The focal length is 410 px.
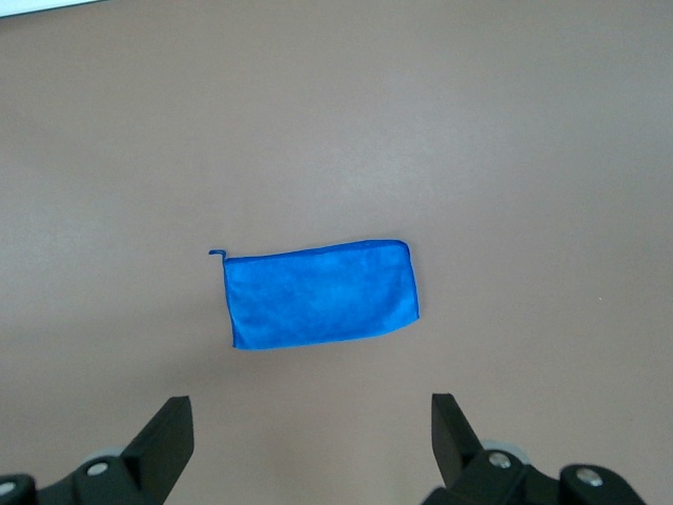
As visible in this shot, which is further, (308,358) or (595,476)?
(308,358)

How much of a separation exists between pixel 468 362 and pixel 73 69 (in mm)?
756

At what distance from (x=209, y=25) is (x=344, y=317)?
0.48m

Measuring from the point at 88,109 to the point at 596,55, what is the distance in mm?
772

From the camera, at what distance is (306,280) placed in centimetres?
63.3

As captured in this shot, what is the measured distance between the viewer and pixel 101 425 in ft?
2.14

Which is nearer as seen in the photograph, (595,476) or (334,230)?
(595,476)

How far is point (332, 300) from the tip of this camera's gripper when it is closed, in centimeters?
47.2

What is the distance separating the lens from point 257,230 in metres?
0.63

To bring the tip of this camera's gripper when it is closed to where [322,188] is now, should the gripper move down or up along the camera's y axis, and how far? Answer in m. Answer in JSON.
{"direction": "up", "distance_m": 0.160}

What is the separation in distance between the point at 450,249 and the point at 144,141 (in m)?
0.50

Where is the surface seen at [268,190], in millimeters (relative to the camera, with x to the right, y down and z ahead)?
(-108, -97, 624)

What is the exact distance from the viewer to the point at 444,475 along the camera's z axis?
0.14m

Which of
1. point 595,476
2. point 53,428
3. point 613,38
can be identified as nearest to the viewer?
point 595,476

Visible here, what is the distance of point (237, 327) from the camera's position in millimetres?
639

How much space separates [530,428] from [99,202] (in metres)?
0.77

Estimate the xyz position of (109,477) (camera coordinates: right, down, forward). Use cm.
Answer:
(-5.8, 5.6, 10.1)

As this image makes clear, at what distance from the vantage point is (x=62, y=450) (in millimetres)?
656

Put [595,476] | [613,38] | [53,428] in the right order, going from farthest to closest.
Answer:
[53,428], [613,38], [595,476]

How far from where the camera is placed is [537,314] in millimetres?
639

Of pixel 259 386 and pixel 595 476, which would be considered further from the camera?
pixel 259 386

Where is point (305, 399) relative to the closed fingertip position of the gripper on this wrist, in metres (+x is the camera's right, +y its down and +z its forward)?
(-0.043, 0.173, 0.487)

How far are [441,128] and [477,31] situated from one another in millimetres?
154

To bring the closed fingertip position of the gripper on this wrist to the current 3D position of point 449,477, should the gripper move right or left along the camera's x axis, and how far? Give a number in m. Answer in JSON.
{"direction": "right", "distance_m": 0.046}

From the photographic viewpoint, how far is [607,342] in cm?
64.4

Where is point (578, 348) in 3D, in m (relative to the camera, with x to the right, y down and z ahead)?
(0.382, 0.151, 0.644)

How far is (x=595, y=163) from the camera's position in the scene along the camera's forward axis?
2.034 feet
